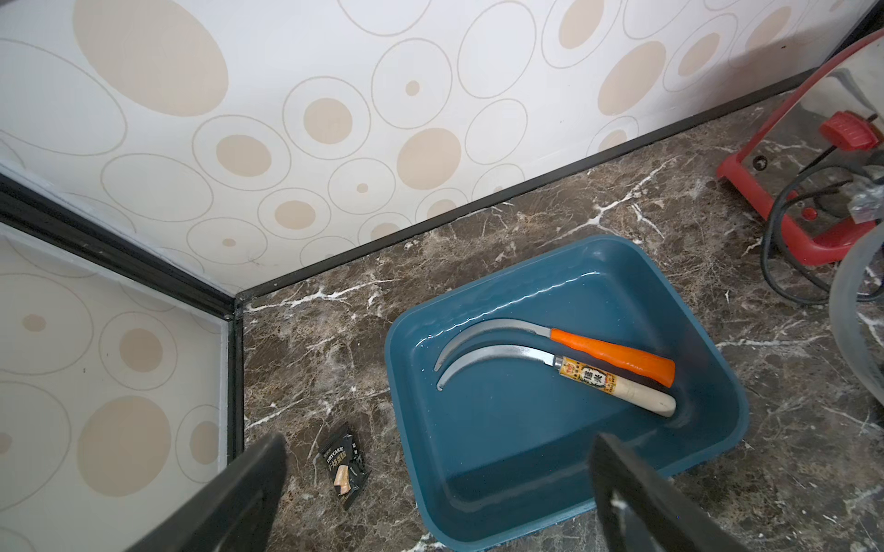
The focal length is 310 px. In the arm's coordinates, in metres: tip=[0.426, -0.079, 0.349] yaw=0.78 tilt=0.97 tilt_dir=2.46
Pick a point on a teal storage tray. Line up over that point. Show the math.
Teal storage tray: at (502, 430)
Going straight down, the gripper lands at: (484, 451)
Offset right in the image ≈ 0.023 m
Offset up in the image ≈ 0.021 m
Image right, in the arm's axes = (cos(yaw), sin(yaw)) = (cos(0.78), sin(0.78)) = (0.711, 0.703)
Image up, in the arm's axes = (-sin(yaw), cos(yaw)) = (-0.703, 0.711)
Move = offset right * image right + offset up * image up = 0.023 * (0.711, 0.703) + 0.021 * (-0.703, 0.711) = (0.002, 0.031) m
Target = tip + move = (0.426, -0.079) + (0.002, 0.031) = (0.428, -0.048) m
Length of the move = sqrt(0.002^2 + 0.031^2) = 0.031 m
Lined up already (within 0.02 m)? 0.031 >= 0.02, so no
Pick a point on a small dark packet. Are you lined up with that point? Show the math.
Small dark packet: at (344, 470)
Going straight down, the gripper lands at: (484, 451)
Offset right in the image ≈ -0.175 m
Offset up in the image ≈ -0.019 m
Image right, in the arm's axes = (cos(yaw), sin(yaw)) = (cos(0.78), sin(0.78)) = (0.711, 0.703)
Image up, in the arm's axes = (-sin(yaw), cos(yaw)) = (-0.703, 0.711)
Move = offset right * image right + offset up * image up = -0.175 * (0.711, 0.703) + (-0.019) * (-0.703, 0.711) = (-0.111, -0.137) m
Target = tip + move = (0.426, -0.079) + (-0.111, -0.137) = (0.315, -0.216) m
Length of the move = sqrt((-0.111)^2 + (-0.137)^2) = 0.176 m
Lined up (within 0.02 m)? 0.176 >= 0.02, so no
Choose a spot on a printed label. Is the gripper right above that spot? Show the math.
Printed label: at (616, 385)
Going straight down, the gripper lands at: (484, 451)
Offset right in the image ≈ 0.163 m
Offset up in the image ≈ 0.064 m
Image right, in the arm's axes = (cos(yaw), sin(yaw)) = (cos(0.78), sin(0.78)) = (0.711, 0.703)
Image up, in the arm's axes = (-sin(yaw), cos(yaw)) = (-0.703, 0.711)
Move = offset right * image right + offset up * image up = 0.163 * (0.711, 0.703) + 0.064 * (-0.703, 0.711) = (0.071, 0.160) m
Target = tip + move = (0.426, -0.079) + (0.071, 0.160) = (0.497, 0.081) m
Length of the move = sqrt(0.071^2 + 0.160^2) = 0.175 m
Lined up (within 0.02 m)? 0.175 >= 0.02, so no
